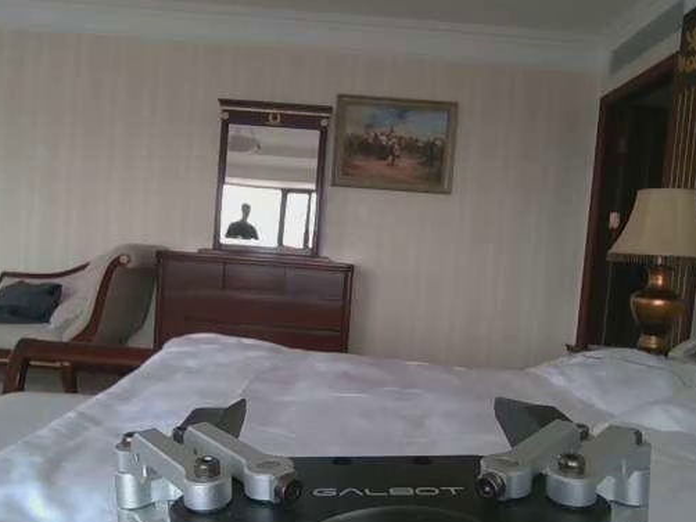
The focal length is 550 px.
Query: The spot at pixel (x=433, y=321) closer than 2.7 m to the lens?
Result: no
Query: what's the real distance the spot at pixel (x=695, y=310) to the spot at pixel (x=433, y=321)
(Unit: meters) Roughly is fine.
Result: The distance is about 1.6 m.
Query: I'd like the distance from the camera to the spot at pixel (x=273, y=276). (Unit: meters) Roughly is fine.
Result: Approximately 3.2 m.
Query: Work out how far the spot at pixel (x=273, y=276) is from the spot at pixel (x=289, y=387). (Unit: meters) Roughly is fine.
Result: It comes to 2.0 m.
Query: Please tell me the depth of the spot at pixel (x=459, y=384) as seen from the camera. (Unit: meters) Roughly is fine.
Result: Maybe 1.4 m.
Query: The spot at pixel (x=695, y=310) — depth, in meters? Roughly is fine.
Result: Roughly 2.5 m from the viewpoint.
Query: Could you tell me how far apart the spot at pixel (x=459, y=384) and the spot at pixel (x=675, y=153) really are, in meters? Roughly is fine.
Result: My estimate is 2.1 m.
